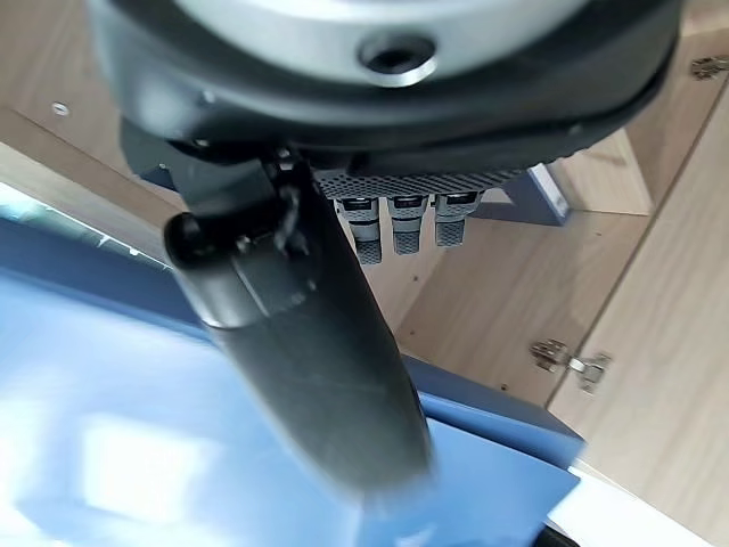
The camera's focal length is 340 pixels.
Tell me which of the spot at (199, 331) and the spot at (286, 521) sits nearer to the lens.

The spot at (199, 331).

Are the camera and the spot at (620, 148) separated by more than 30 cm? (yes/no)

Yes.

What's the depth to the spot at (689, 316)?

Roughly 41.6 cm.

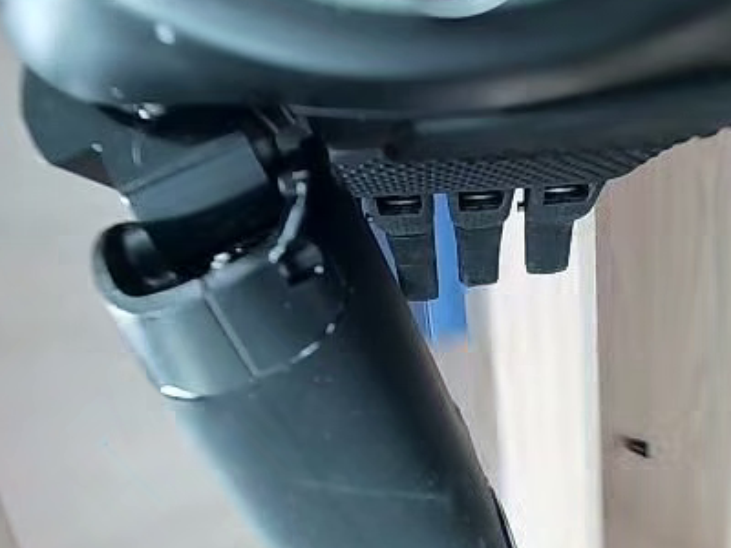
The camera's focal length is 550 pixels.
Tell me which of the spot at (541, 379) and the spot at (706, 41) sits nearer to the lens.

The spot at (706, 41).

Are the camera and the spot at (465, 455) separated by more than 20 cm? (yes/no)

No.

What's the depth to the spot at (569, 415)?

Roughly 35.6 cm.

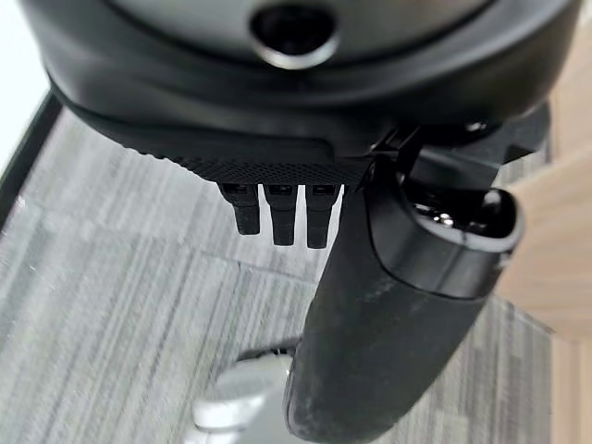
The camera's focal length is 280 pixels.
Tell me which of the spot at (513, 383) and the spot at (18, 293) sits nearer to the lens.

The spot at (18, 293).

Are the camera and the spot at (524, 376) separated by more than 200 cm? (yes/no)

No.

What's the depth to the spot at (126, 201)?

Roughly 58.7 cm.

